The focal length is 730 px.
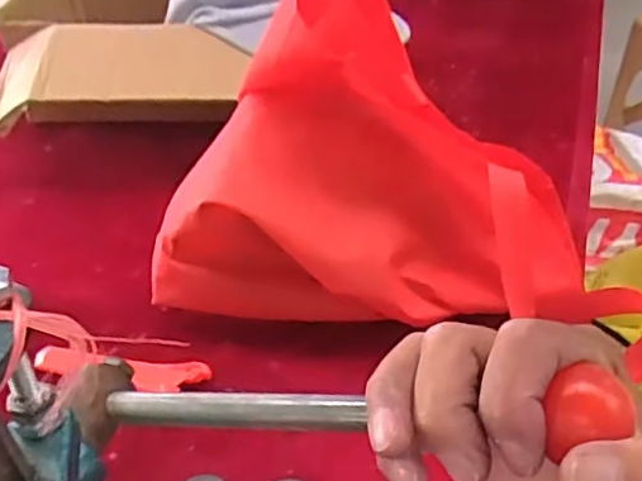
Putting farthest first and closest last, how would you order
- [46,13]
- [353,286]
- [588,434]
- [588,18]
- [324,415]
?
[588,18] > [46,13] > [353,286] > [324,415] > [588,434]

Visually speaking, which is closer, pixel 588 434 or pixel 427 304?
pixel 588 434

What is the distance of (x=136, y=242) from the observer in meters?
0.69

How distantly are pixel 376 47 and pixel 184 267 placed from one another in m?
0.21

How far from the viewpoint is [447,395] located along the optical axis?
22.9 centimetres

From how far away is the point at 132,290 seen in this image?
631 millimetres

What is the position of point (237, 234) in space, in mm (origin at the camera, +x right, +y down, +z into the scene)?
(-59, -3, 536)

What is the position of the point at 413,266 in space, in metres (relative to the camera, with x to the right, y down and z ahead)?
(0.069, 0.019, 0.532)

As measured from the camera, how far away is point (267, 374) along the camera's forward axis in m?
0.54

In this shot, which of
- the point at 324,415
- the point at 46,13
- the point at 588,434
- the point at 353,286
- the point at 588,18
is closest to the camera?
the point at 588,434

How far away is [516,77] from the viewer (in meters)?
1.11

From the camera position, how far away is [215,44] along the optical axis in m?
0.76

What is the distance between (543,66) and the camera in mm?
1118

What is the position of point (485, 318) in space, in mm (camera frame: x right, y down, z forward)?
(122, 57, 524)

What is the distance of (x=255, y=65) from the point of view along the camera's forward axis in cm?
55.1

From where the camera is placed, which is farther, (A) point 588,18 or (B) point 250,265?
(A) point 588,18

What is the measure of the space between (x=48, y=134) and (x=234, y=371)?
0.46 m

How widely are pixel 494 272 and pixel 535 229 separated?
1.77 inches

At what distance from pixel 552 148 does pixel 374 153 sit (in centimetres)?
33.9

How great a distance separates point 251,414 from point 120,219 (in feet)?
1.59

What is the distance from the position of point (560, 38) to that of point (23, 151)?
31.46 inches

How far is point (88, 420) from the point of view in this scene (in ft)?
0.96

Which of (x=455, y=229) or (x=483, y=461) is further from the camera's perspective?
(x=455, y=229)
